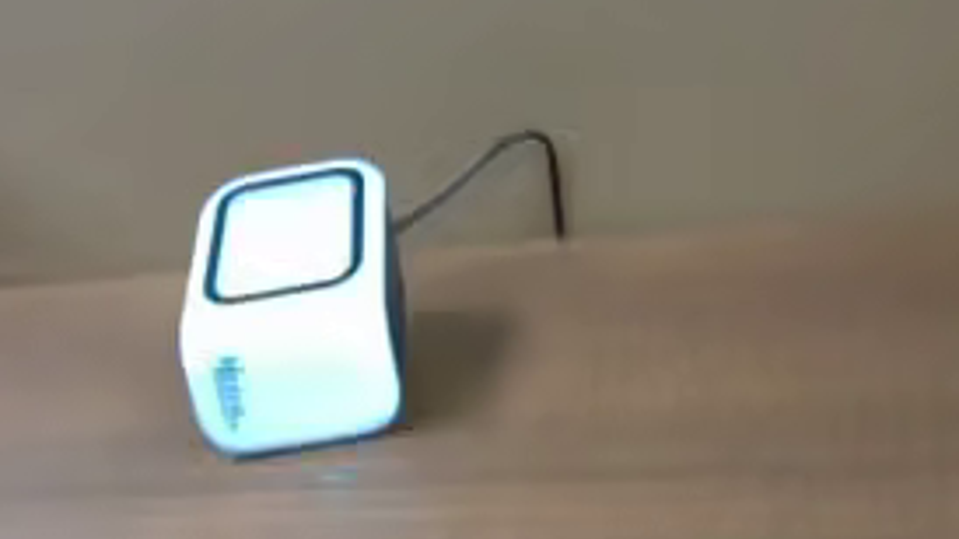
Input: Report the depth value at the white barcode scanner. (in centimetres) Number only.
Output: 47.1
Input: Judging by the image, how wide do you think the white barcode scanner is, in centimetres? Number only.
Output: 9.3
